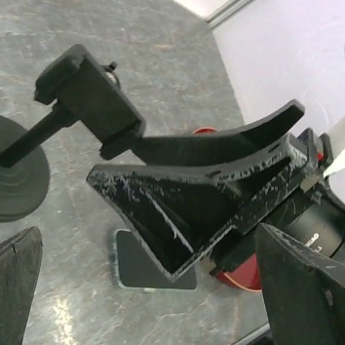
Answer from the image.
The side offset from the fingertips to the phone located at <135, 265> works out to 2 cm to the left.
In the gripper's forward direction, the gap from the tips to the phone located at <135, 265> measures 14 cm.
